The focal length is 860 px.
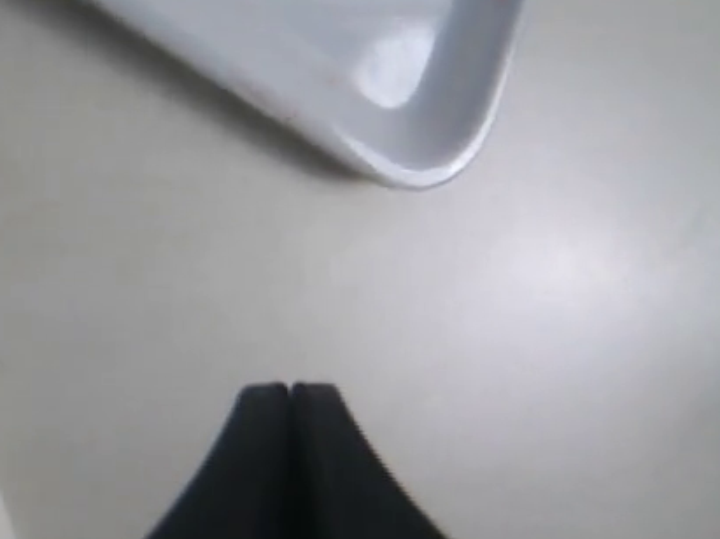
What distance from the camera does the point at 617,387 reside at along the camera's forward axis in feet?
0.918

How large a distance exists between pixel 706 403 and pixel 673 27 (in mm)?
133

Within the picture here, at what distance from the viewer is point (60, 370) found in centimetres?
14.9

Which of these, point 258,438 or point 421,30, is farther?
point 421,30

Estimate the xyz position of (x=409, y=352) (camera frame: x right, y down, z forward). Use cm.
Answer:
(1.2, 2.0, 21.1)

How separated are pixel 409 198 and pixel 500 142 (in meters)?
0.036

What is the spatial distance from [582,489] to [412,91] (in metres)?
0.141

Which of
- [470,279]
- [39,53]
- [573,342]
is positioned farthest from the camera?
[573,342]

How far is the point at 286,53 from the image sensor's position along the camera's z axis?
16.9cm

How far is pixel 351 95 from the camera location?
183 mm

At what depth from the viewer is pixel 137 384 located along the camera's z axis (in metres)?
0.160

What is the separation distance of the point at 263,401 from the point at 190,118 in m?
0.070

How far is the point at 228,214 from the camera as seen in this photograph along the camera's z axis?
169mm

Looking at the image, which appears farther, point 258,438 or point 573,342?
point 573,342

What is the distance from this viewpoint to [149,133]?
6.04 inches

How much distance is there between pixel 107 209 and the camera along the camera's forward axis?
0.150m

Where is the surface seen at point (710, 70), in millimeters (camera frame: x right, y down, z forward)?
(115, -66, 297)

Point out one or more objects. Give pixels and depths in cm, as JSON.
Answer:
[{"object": "white tray", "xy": [491, 48], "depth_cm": 21.2}, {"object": "pale beige table", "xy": [600, 363], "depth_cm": 27.2}]
